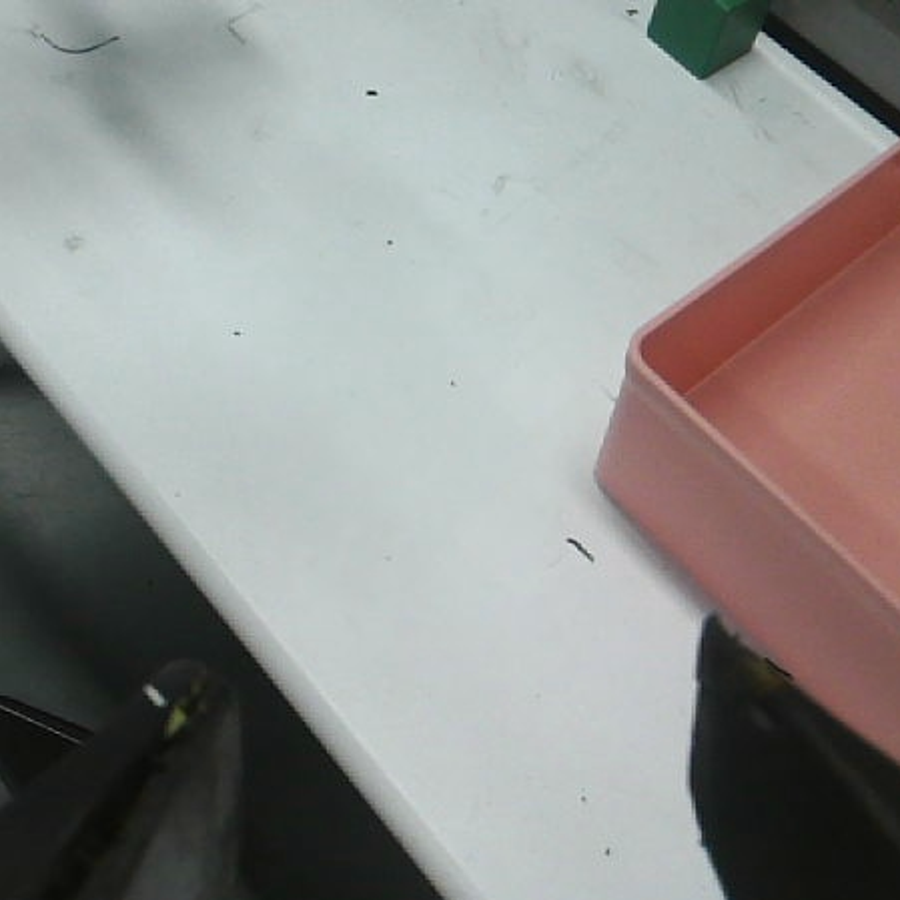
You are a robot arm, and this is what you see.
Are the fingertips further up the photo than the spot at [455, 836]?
Yes
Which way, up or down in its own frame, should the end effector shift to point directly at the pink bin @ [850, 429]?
Down
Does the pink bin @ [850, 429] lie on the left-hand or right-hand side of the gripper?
Right
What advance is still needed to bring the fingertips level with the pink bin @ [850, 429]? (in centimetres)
Approximately 36.0cm
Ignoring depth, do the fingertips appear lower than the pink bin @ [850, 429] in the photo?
Yes
